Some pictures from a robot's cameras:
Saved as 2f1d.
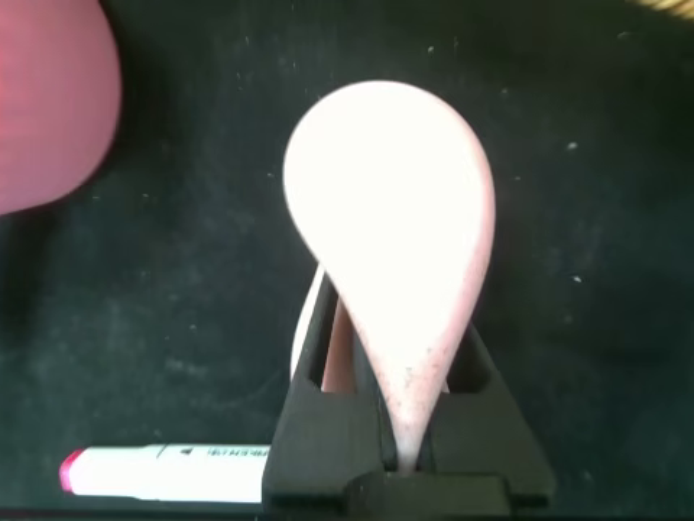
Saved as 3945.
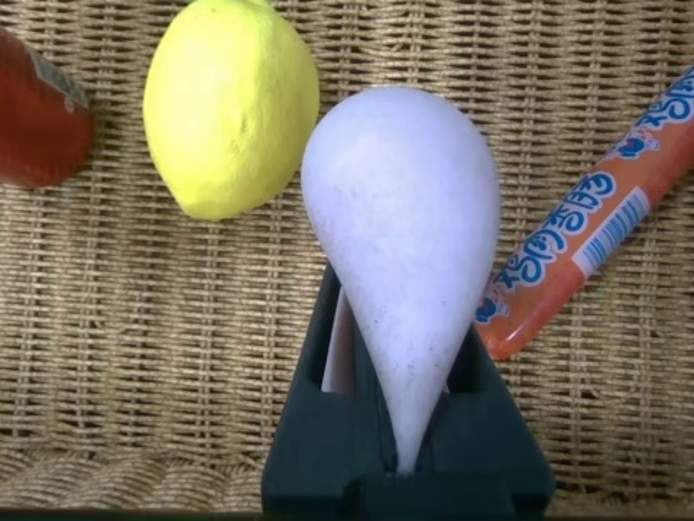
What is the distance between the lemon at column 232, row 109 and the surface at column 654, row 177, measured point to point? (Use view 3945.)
roughly 167 mm
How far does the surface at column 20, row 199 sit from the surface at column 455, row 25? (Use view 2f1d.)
The distance is about 120 mm.
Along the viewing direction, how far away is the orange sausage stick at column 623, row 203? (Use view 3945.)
Roughly 187 mm from the viewpoint.
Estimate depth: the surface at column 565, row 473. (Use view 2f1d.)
I'd estimate 152 mm.
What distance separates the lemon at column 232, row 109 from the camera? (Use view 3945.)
The depth is 163 mm.
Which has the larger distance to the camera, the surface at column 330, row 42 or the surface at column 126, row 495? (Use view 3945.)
The surface at column 330, row 42, it's more distant.
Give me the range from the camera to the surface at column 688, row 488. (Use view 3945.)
Depth: 208 mm.
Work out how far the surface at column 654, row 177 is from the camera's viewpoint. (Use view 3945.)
Somewhere near 189 mm.
